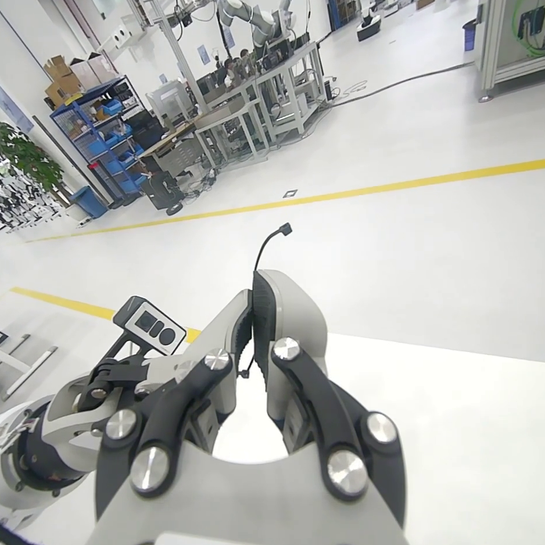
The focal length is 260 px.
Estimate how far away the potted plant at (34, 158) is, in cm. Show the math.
Real size ~ 50.7 cm
Edges: (23, 173), (41, 149)
Apparent size = sqrt((41 - 23)**2 + (173 - 149)**2) = 30 px
Depth = focal length * real size / apparent size = 260 * 50.7 / 30 = 439.4 cm
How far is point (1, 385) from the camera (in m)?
2.195
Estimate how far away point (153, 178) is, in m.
3.557
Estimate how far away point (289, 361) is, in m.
0.085
